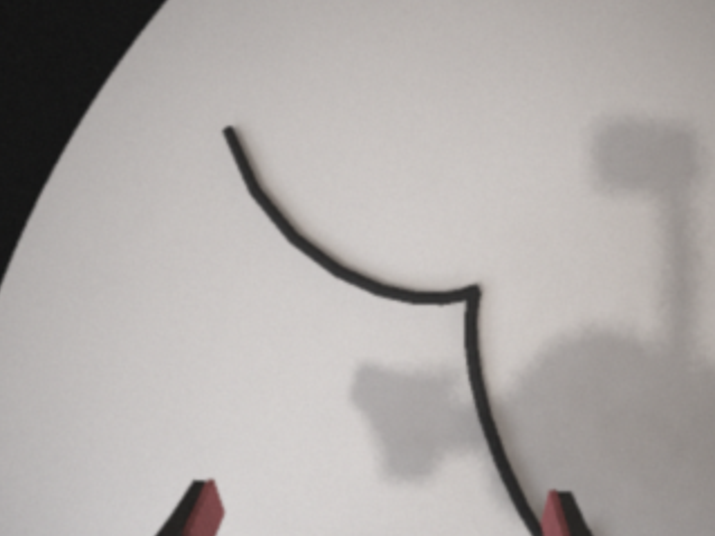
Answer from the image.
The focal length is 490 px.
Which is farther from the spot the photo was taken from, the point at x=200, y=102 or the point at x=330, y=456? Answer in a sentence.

I'd go with the point at x=200, y=102.

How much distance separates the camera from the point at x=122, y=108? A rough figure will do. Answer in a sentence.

That's 10 in.

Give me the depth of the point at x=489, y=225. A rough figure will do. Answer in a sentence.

Its depth is about 8 in.

